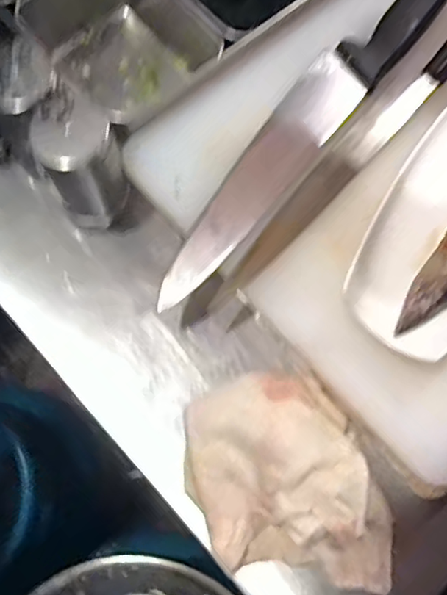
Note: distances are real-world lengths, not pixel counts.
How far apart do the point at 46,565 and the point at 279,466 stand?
45.4 cm

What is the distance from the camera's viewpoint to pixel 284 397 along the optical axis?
1.106ft

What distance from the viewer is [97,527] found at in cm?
70.0

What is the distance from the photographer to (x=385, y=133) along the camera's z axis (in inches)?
14.98

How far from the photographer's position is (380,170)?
0.371 meters

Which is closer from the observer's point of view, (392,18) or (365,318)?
(365,318)

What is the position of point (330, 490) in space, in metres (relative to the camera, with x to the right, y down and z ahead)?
(0.063, 0.113, 0.325)

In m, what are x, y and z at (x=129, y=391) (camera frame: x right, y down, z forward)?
(-0.067, 0.067, 0.394)

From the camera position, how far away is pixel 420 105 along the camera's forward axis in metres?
0.381

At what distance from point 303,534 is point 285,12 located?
1.148 feet

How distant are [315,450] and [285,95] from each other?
9.68 inches

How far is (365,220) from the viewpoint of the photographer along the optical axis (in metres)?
0.356

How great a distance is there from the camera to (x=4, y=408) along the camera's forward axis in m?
0.661

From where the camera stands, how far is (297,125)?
38.5 cm

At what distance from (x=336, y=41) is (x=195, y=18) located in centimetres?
10.4

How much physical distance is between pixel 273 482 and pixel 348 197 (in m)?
0.194

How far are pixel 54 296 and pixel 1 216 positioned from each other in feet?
0.251

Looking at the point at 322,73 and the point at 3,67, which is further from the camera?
the point at 322,73

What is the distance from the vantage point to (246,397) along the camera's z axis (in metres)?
0.342

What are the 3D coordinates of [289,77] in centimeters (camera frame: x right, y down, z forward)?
(4.8, -16.0, 39.0)
